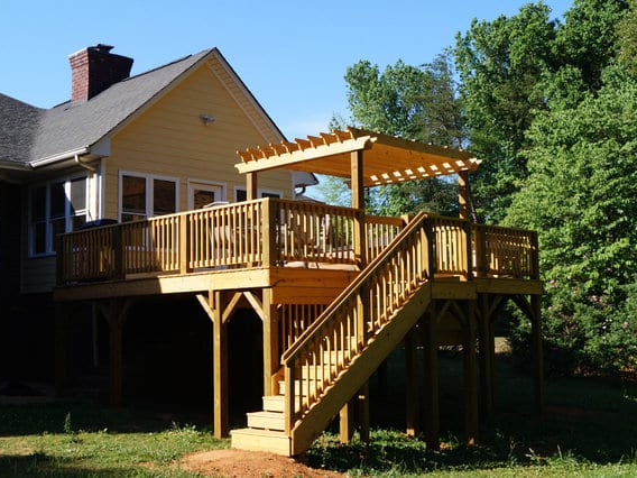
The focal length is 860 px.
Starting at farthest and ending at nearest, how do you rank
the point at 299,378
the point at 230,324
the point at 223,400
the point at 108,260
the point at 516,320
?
the point at 516,320, the point at 230,324, the point at 108,260, the point at 223,400, the point at 299,378

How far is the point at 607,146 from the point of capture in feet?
82.1

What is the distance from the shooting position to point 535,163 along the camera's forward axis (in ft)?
92.4

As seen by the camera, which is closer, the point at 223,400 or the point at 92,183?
the point at 223,400

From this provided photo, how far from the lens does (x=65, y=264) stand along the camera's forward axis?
16684 millimetres

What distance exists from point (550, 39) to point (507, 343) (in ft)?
60.4

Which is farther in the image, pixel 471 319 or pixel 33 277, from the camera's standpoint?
pixel 33 277

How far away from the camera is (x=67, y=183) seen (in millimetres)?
18822

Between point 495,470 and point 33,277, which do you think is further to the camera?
point 33,277

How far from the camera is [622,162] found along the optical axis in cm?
2511

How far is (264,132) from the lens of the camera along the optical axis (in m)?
21.3

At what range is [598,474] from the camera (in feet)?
33.8

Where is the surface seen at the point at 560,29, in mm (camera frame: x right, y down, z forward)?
(10953, -9479, 38981)

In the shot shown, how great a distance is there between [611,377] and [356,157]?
12.3 m

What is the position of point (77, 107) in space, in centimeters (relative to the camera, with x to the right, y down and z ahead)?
(-610, -334, 2176)

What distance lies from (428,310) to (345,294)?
189cm

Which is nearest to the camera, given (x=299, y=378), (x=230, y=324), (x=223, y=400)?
(x=299, y=378)

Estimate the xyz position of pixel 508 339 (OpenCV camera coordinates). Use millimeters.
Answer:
(5448, 2877, 24647)

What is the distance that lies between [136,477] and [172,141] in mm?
11402

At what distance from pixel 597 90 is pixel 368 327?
101 feet

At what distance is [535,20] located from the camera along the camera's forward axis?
131 ft

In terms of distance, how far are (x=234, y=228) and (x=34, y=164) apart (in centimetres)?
815

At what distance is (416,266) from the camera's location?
12349 millimetres
